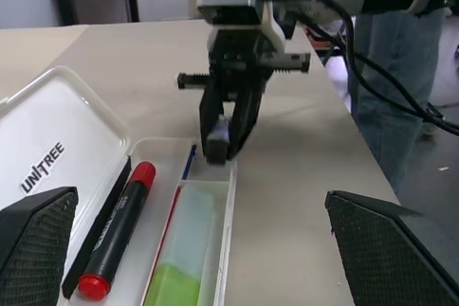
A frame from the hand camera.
Input: How wide does the red marker measure (m)? Tell me briefly.
Output: The red marker is approximately 0.018m in width.
Input: Let me know the depth of the red marker. In m, please. Tell me briefly.
Output: The red marker appears at a camera distance of 0.208m.
